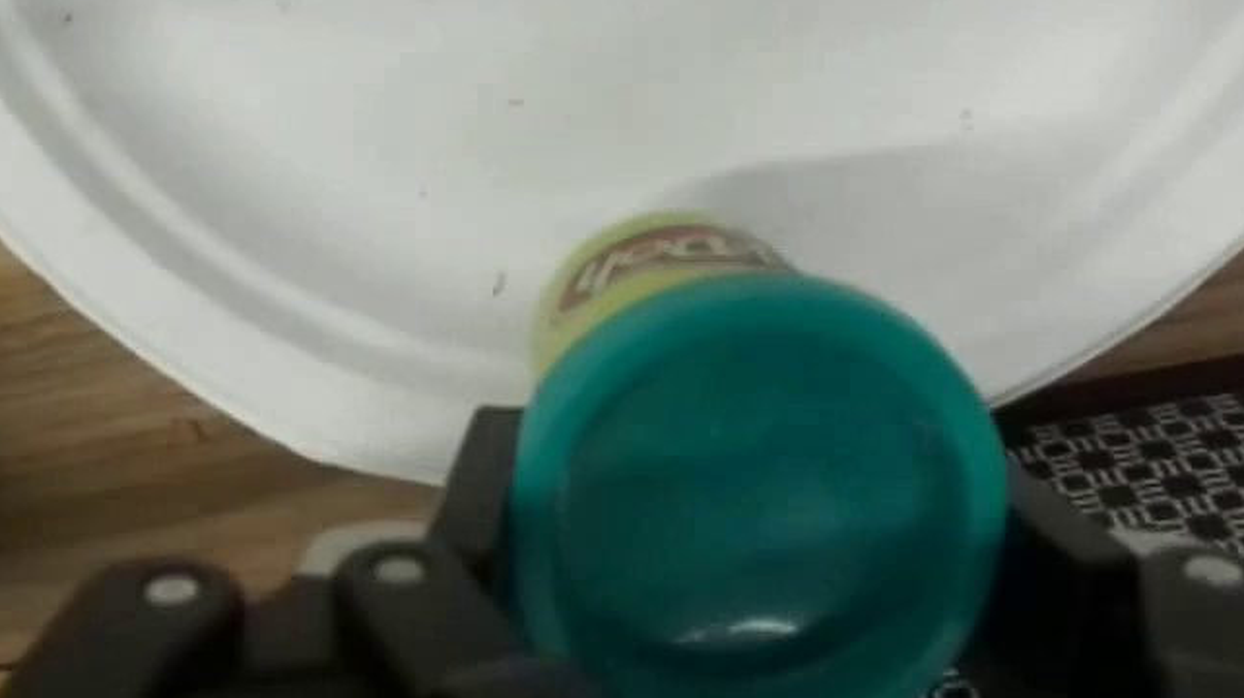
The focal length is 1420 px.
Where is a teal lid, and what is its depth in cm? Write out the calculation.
Pixel: (761, 462)
Opposite edges: (509, 517), (1004, 517)
Size in the image = 1004 - 509 = 495 px
Actual size ≈ 5.0 cm
Distance = focal length * actual size / size in the image = 1420 * 5.0 / 495 = 14.3 cm
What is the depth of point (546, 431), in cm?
14.2
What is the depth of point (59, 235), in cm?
20.8
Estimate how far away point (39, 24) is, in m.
0.201
